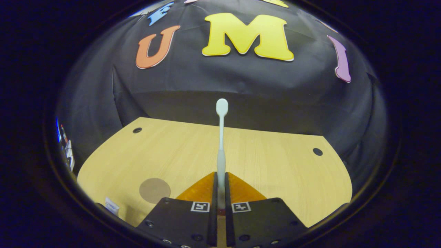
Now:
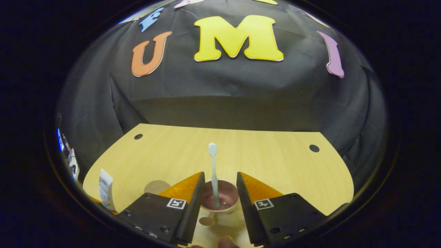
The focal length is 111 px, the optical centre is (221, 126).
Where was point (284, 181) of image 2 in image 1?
[288, 183]
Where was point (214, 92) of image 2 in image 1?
[220, 88]
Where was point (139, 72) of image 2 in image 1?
[143, 65]
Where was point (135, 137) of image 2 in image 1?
[133, 131]
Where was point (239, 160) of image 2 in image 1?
[243, 160]
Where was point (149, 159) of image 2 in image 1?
[147, 155]
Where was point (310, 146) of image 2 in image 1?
[314, 149]
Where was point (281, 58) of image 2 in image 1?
[292, 59]
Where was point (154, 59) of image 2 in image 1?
[160, 51]
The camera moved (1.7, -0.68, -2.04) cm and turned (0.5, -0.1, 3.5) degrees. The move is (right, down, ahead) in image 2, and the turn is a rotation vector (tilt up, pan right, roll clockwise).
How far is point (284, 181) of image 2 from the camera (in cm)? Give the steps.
Same point in image 1: (288, 183)
Lens distortion: too large to triangulate
Depth ≈ 25.5 cm
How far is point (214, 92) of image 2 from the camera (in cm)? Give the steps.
Same point in image 1: (220, 88)
Lens distortion: too large to triangulate
Depth ≈ 44.1 cm
